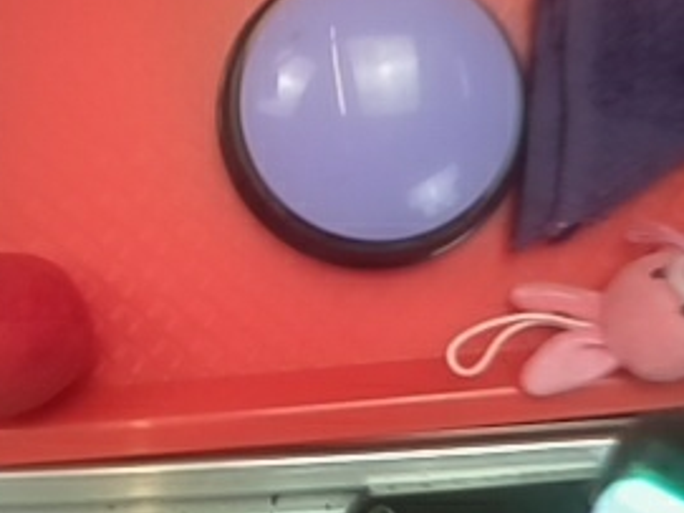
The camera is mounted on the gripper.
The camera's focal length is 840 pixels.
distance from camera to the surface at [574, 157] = 9 inches.
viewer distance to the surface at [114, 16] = 9 inches.
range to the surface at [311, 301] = 9 inches.
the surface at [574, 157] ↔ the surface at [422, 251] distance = 2 inches.
